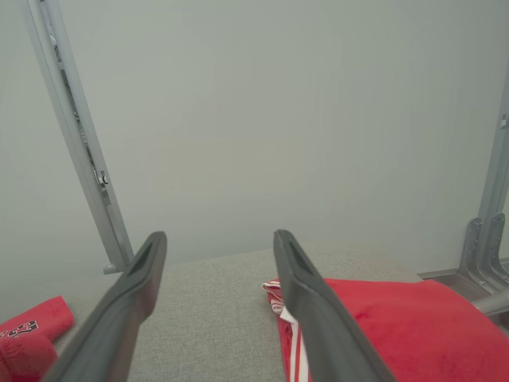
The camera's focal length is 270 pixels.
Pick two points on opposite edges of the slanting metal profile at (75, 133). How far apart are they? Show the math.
Physical span ≈ 7.5 cm
Endpoints: (64, 137), (94, 128)
Span in the image = √((94 - 64)² + (137 - 128)²) = 31 px
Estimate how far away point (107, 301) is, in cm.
7.4
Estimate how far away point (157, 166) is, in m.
0.664
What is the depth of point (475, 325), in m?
0.210
